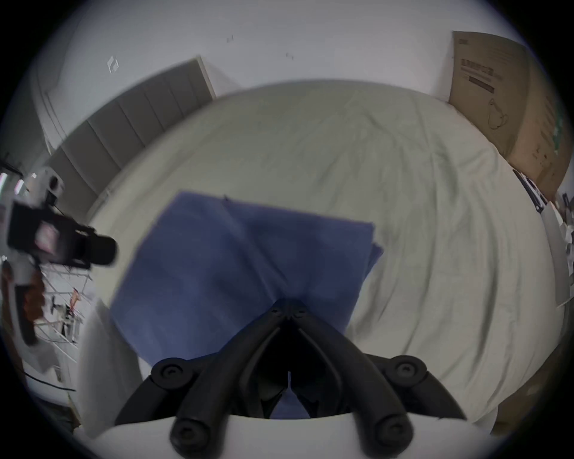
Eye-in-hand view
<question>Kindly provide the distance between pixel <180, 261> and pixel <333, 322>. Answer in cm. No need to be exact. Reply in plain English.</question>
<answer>The actual distance between pixel <180, 261> and pixel <333, 322> is close to 17 cm.</answer>
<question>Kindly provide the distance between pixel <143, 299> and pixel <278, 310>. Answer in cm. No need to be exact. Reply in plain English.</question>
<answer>The actual distance between pixel <143, 299> and pixel <278, 310> is close to 18 cm.</answer>
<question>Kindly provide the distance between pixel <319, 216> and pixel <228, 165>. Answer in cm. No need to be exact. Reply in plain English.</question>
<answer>The actual distance between pixel <319, 216> and pixel <228, 165> is close to 18 cm.</answer>
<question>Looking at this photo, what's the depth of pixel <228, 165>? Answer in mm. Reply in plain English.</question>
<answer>The distance from the camera to pixel <228, 165> is 257 mm.</answer>
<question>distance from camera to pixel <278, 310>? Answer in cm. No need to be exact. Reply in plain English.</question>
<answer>From the lens, pixel <278, 310> is about 9 cm away.</answer>
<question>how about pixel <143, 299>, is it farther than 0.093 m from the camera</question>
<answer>Yes.</answer>
